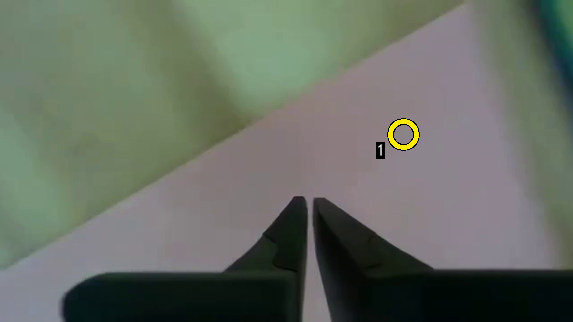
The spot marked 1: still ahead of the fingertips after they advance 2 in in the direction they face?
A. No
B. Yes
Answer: A. No
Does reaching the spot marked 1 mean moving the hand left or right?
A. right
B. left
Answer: A. right
